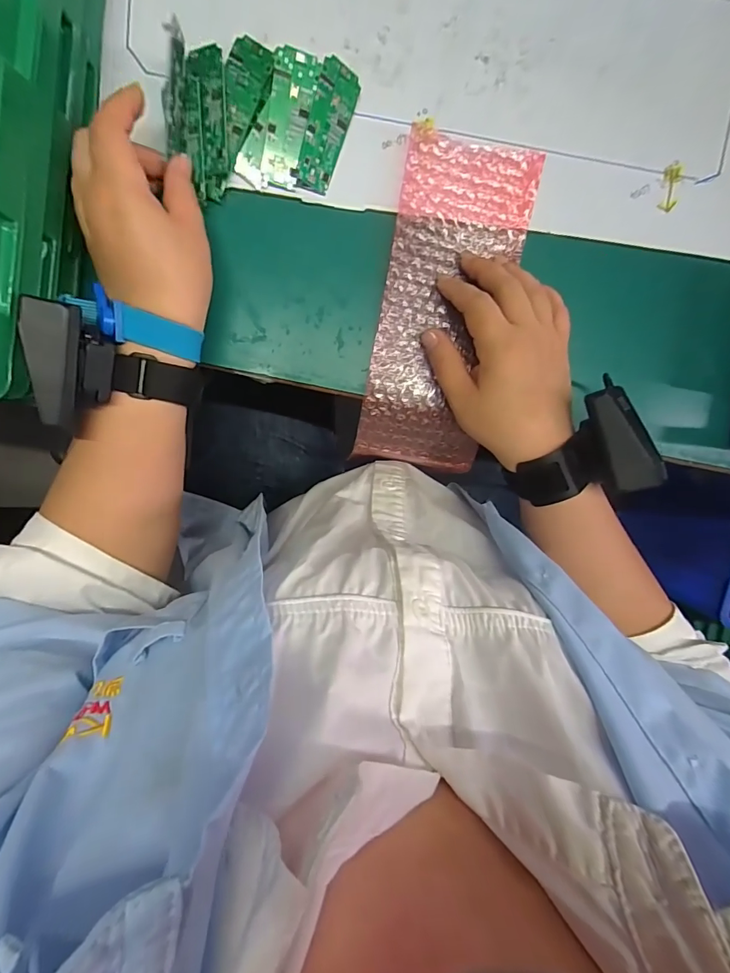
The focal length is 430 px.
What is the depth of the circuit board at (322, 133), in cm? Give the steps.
Endpoints: (344, 64), (310, 192)
Physical size ≈ 9.0 cm
Size in pixels = √((344 - 310)² + (192 - 64)²) = 132 px
Depth = focal length · physical size / size in pixels = 430 · 9.0 / 132 = 29.3 cm
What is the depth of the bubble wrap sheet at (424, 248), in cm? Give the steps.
Endpoints: (479, 143), (411, 464)
Physical size ≈ 24.5 cm
Size in pixels = √((479 - 411)² + (464 - 143)²) = 328 px
Depth = focal length · physical size / size in pixels = 430 · 24.5 / 328 = 32.1 cm
